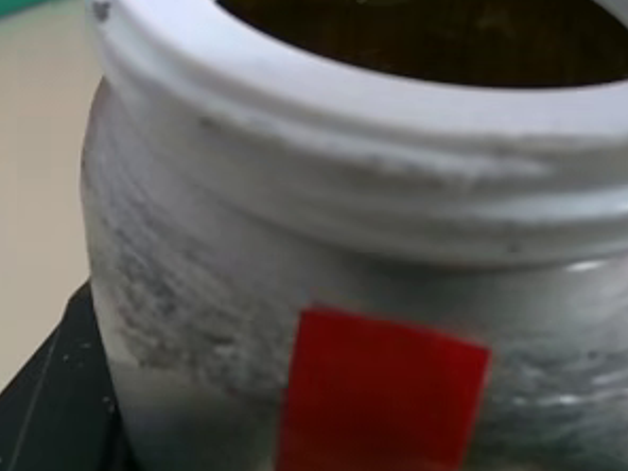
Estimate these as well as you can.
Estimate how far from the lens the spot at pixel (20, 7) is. Roughly 35.3 cm from the viewpoint.
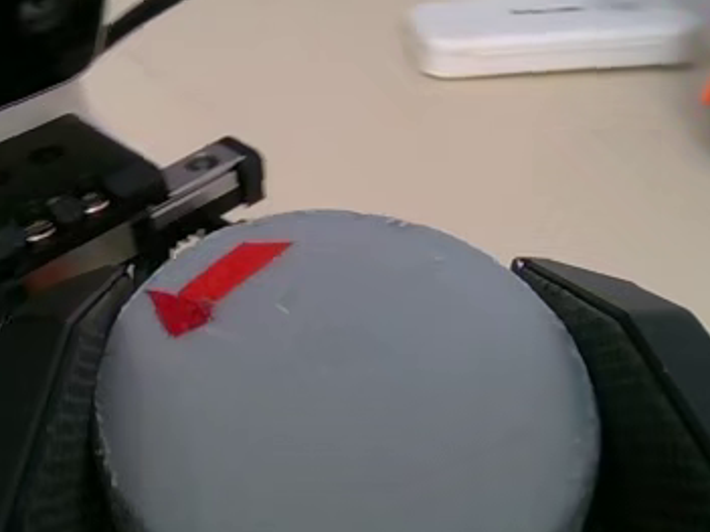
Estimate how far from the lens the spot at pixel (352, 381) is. Roughly 7.7 cm from the viewpoint.
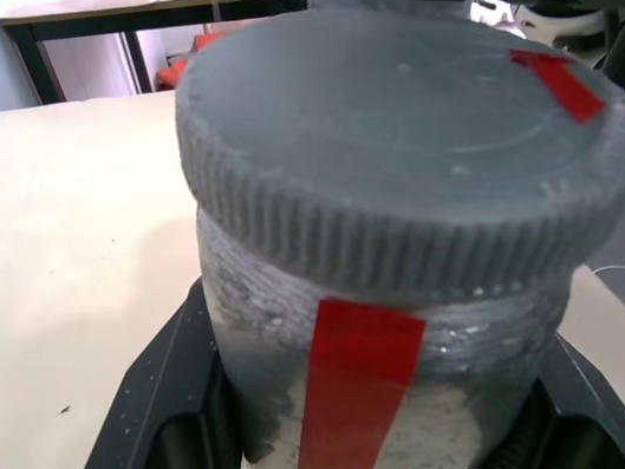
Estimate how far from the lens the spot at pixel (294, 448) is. Roughly 6.2 cm from the viewpoint.
